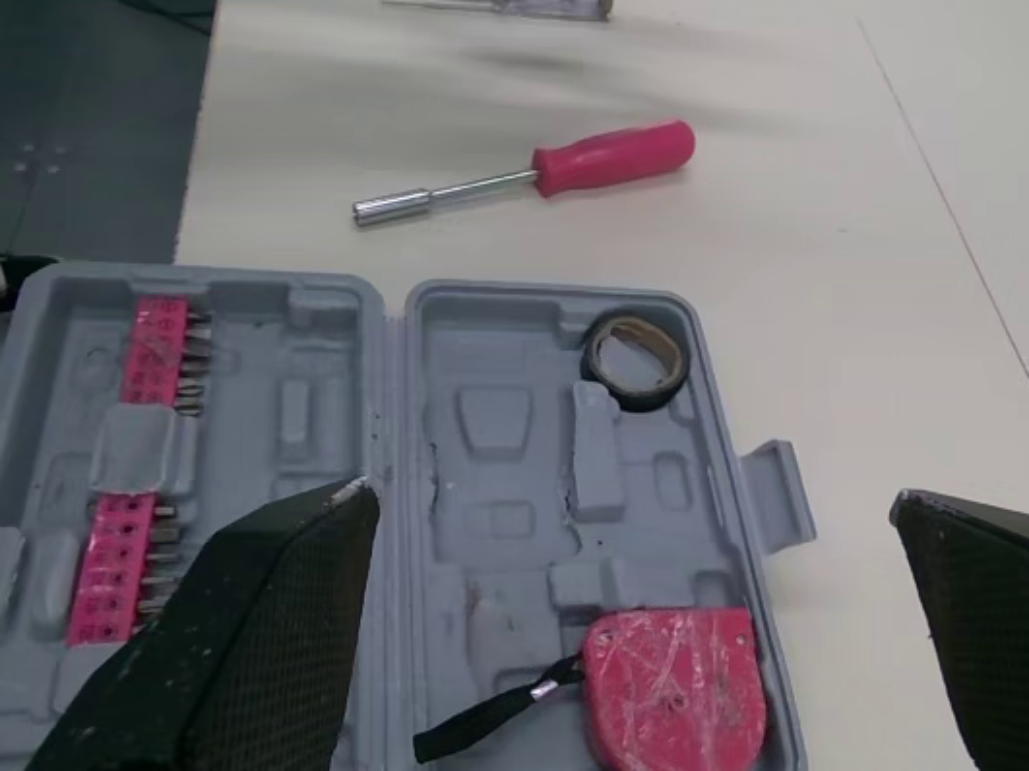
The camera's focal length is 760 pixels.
Question: Would you mind estimating how wide the handle at (619,157) is in cm? Leave out the unit.
Answer: 2.2

Question: closer one? the black tape roll / the pink tape measure at (671,677)
Answer: pink tape measure

Question: Set the gripper width for the black tape roll: how wide is it in cm? Leave out the unit.
Answer: 4.2

